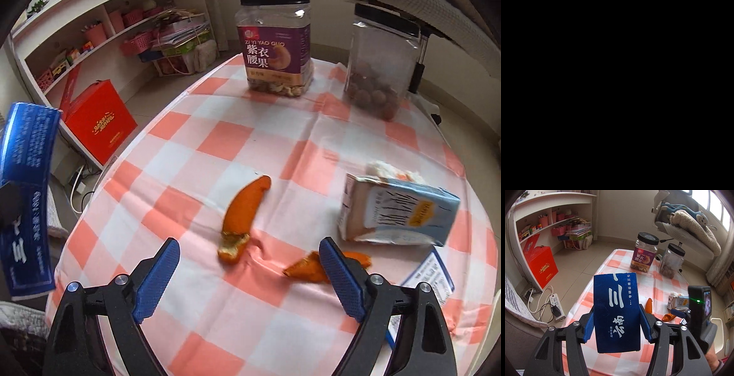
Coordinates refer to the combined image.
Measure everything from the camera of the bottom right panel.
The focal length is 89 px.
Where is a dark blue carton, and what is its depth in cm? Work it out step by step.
Position in the image: (616, 312)
Edge pixels: (593, 314), (640, 312)
Span in pixels = sqrt((640 - 593)^2 + (314 - 312)^2) = 47 px
Actual span ≈ 5.5 cm
Depth = focal length * actual span / span in pixels = 89 * 5.5 / 47 = 10.4 cm
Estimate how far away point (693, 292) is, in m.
0.098
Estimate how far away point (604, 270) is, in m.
0.389
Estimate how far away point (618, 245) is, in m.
1.167
